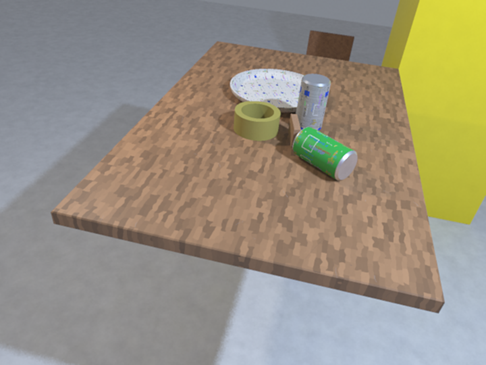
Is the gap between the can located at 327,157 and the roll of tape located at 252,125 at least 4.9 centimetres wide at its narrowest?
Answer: Yep
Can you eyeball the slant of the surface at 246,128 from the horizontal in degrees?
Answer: 90 deg
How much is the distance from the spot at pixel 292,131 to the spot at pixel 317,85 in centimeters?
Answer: 11.4 centimetres
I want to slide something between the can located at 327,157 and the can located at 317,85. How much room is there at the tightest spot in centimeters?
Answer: 7.4 centimetres
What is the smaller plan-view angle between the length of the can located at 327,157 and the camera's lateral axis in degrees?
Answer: 49 deg
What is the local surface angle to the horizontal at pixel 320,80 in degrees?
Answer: 1 deg
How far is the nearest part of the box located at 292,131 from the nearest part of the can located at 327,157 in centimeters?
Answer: 1.7 centimetres
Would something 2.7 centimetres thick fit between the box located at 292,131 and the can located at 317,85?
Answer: Nope
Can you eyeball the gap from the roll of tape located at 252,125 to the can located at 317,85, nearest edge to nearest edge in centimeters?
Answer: 4.5 centimetres
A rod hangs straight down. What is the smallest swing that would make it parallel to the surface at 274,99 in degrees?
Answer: 90 deg
